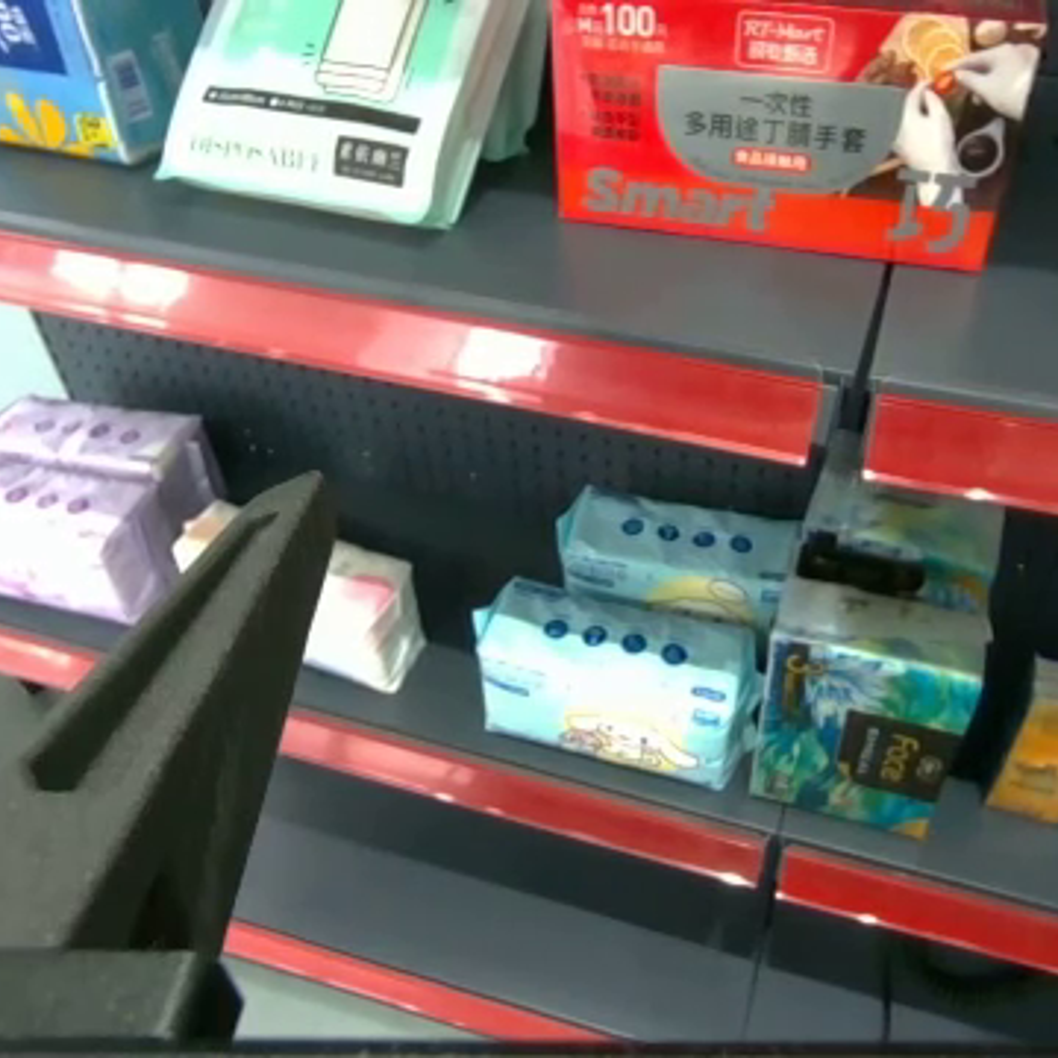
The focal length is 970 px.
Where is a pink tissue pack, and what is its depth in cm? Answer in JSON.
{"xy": [42, 533], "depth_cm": 76.8}
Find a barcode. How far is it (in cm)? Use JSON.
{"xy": [127, 77], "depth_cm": 55.9}
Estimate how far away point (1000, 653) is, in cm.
78.0
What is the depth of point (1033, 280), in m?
0.508
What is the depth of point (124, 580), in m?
0.791
